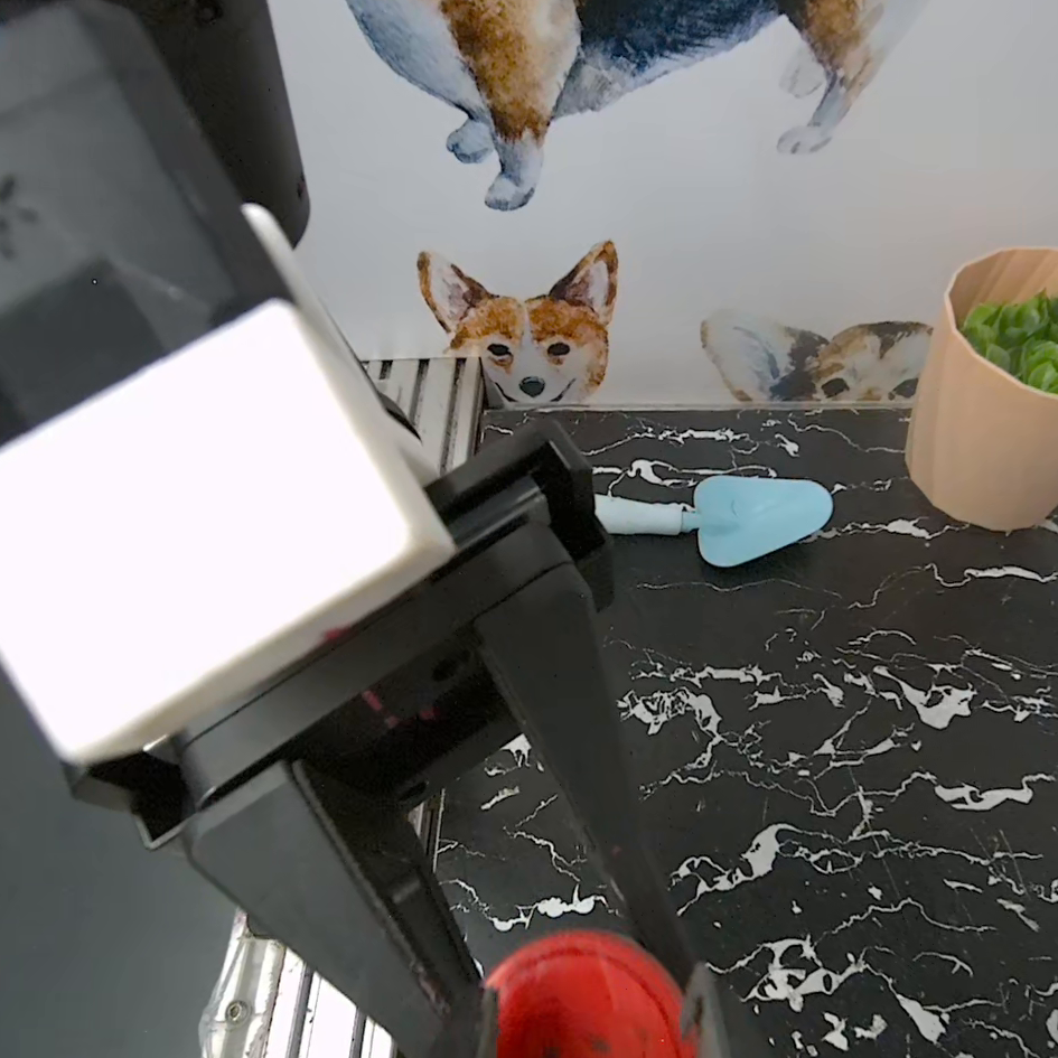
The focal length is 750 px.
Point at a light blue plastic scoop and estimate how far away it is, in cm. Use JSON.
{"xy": [743, 517], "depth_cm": 49.8}
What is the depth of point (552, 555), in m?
0.13
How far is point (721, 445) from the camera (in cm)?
55.1
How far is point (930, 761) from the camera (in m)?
0.42
